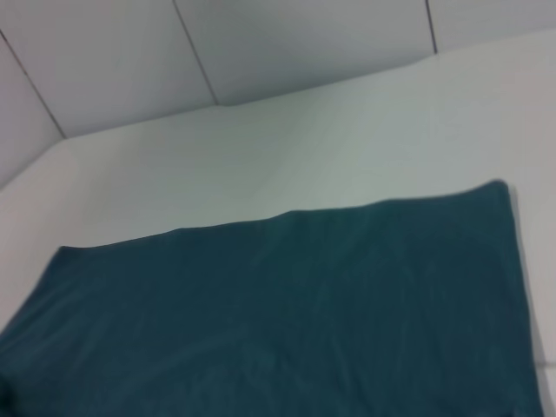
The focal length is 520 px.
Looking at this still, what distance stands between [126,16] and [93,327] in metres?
0.603

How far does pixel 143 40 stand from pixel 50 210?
0.341m

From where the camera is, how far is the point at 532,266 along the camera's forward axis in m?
0.402

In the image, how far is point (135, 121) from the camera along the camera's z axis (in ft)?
3.504

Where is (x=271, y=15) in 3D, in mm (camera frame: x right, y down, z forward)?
(-18, -310, 839)

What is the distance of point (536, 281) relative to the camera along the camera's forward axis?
15.28 inches

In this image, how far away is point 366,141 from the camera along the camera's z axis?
0.665 m

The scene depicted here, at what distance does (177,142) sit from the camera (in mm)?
893

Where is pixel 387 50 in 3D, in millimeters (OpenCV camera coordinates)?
(164, -249, 825)

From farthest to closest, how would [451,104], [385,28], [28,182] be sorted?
[28,182], [385,28], [451,104]

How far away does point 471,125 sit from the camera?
1.999 ft

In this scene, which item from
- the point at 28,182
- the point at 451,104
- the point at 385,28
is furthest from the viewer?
the point at 28,182

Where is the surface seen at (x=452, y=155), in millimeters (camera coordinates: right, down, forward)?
(183, -60, 571)

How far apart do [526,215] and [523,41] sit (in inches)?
16.12

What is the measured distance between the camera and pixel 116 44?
962 millimetres

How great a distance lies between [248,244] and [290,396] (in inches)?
8.26

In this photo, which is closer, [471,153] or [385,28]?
[471,153]

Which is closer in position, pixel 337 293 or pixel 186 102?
pixel 337 293

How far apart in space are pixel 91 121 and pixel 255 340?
824mm

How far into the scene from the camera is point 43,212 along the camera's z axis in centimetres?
83.5

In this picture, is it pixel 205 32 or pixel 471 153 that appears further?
pixel 205 32

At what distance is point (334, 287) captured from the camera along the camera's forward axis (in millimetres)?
454

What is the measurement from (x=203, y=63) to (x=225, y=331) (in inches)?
23.90
